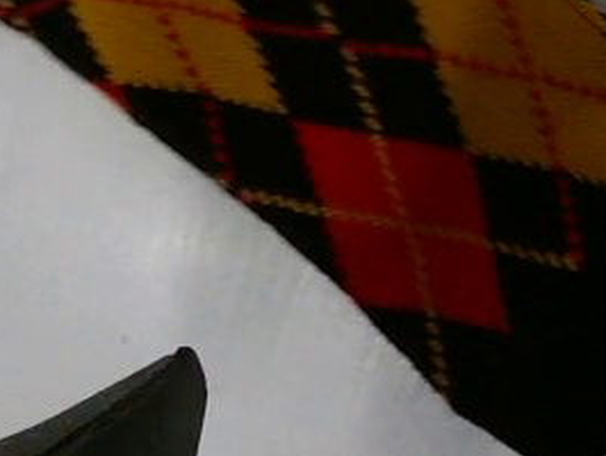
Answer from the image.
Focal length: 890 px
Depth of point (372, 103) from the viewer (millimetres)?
I'd say 176 millimetres.
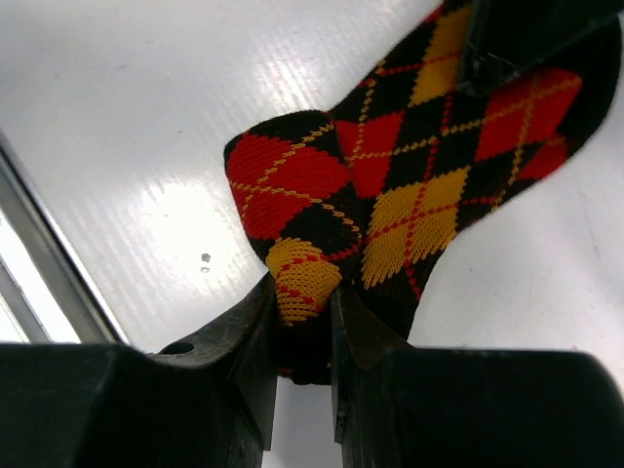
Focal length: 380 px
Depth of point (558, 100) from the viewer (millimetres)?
I'd say 152 millimetres.
